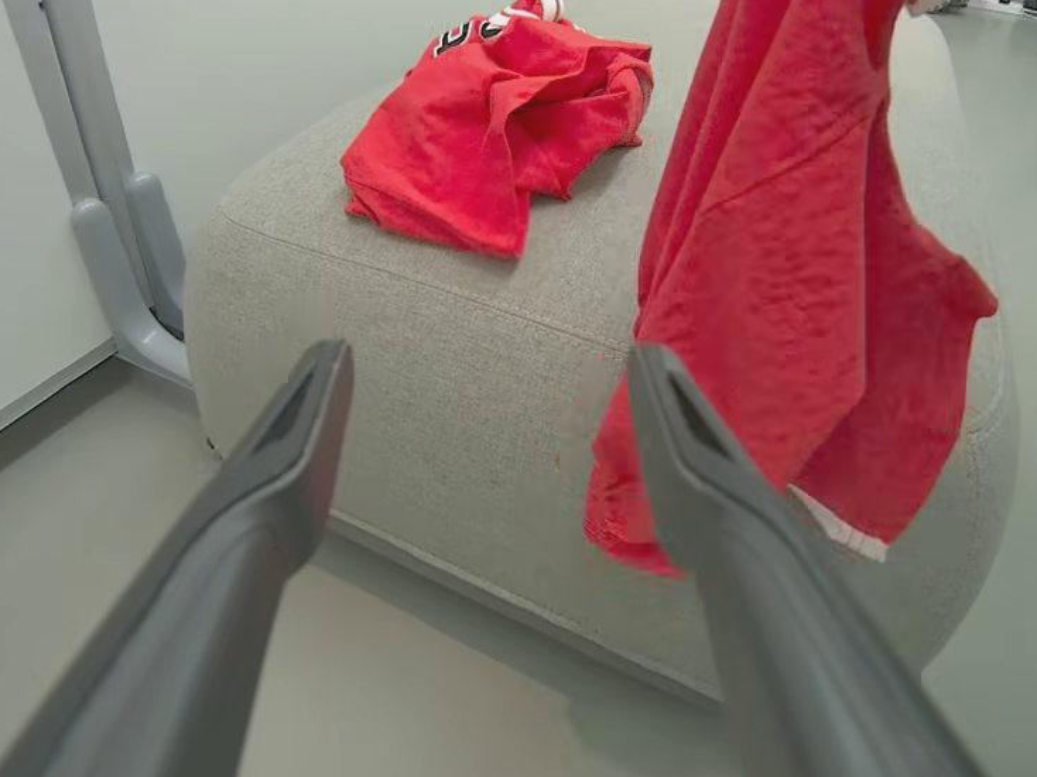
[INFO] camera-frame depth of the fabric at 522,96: 39.8 cm
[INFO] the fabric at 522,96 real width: 17.7 cm
